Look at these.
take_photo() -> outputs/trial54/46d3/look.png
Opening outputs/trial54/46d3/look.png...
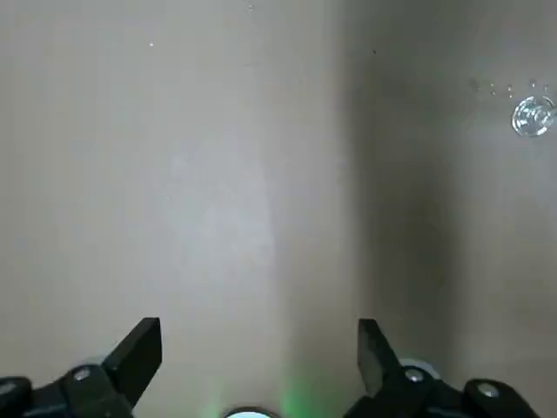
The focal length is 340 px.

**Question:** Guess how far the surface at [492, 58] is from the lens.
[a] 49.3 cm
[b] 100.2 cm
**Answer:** [a]

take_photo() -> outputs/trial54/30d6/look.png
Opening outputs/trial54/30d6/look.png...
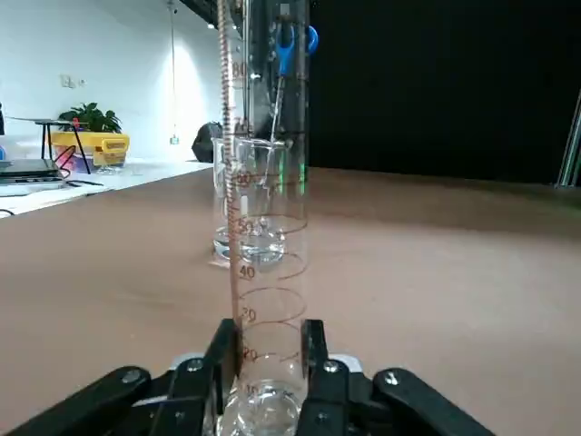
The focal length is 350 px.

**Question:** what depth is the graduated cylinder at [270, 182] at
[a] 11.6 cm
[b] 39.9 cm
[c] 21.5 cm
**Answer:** [a]

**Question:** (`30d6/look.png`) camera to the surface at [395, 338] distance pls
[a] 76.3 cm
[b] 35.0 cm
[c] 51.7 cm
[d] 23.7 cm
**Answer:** [d]

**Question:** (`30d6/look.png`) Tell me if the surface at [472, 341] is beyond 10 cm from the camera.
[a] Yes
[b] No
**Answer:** [a]

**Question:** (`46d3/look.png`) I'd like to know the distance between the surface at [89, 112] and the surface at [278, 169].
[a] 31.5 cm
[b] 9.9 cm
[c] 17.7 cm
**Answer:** [a]

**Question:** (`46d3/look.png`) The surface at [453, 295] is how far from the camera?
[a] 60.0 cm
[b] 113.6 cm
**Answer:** [a]

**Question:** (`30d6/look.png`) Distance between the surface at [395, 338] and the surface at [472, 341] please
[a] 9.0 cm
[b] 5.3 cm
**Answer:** [b]

